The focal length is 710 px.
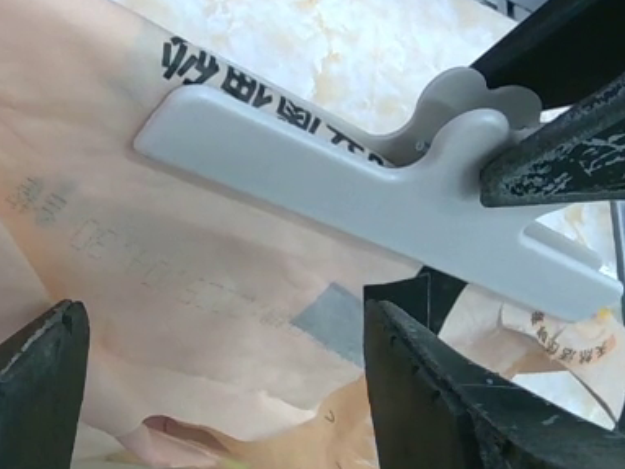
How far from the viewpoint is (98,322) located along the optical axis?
15.9 cm

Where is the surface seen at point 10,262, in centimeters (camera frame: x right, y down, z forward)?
(-5.8, 0.5, 13.0)

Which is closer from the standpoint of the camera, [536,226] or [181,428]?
[536,226]

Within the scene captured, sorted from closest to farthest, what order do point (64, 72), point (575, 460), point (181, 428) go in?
point (575, 460), point (64, 72), point (181, 428)

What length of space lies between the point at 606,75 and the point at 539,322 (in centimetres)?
8.1

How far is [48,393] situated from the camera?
11.3cm

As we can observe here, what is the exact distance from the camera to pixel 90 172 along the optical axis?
13.2 cm

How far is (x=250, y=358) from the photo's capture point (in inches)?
7.42

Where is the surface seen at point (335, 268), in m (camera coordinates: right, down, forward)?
(0.005, 0.008, 0.170)

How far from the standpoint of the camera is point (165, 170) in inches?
5.42

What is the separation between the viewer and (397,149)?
162 mm

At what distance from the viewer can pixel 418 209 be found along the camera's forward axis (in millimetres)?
161

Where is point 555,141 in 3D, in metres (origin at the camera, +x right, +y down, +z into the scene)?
(0.046, -0.018, 0.141)

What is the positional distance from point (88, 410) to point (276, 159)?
81 mm

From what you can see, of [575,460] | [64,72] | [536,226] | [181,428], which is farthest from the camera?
[181,428]

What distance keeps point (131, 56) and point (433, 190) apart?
0.238 feet

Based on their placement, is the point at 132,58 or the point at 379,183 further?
the point at 379,183

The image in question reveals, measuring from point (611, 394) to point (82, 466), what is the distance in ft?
0.698

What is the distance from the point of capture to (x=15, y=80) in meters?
0.112

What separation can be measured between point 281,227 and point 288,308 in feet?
0.094

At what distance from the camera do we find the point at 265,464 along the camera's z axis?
23.1 centimetres
